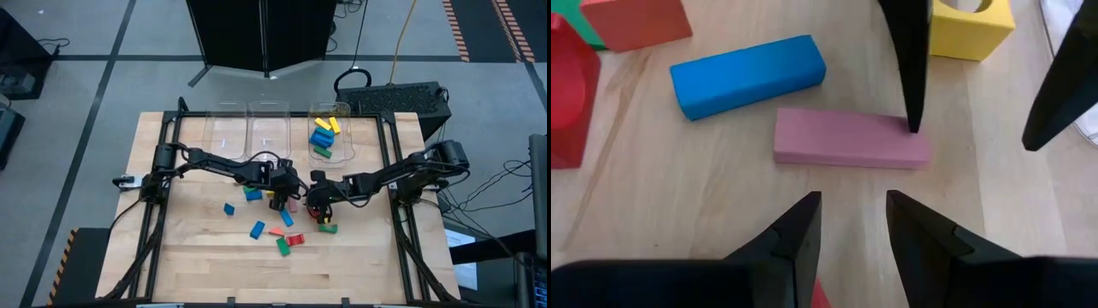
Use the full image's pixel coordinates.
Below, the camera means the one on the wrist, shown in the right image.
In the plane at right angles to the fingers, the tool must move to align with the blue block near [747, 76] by 5.0 centimetres left and 4.4 centimetres up.
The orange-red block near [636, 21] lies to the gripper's left.
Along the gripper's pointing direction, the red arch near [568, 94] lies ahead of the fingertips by 2.9 centimetres.
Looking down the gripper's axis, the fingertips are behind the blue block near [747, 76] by 4.6 centimetres.
